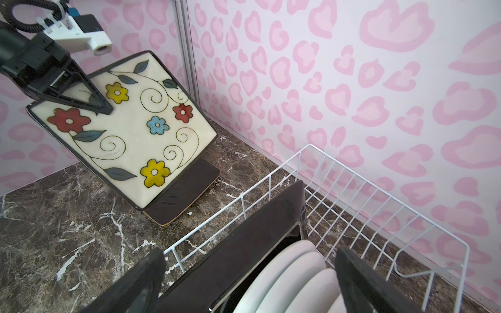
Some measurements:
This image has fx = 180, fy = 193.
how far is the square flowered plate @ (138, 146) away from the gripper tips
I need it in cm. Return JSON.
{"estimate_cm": 31.2}
